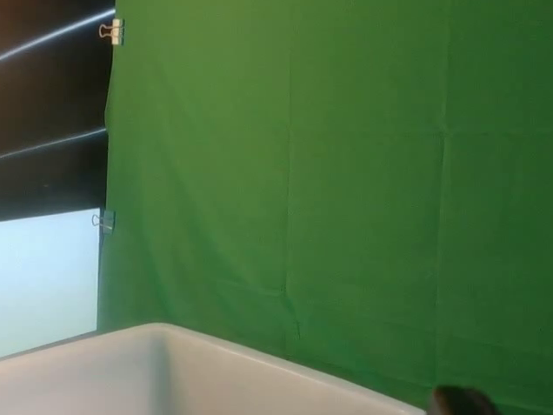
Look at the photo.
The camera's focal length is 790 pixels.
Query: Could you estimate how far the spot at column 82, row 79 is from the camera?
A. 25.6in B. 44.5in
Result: B
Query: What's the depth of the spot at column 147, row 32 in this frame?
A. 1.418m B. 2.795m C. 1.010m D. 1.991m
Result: C
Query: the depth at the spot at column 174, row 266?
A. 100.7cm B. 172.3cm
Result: A
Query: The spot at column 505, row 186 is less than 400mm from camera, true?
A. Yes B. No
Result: B
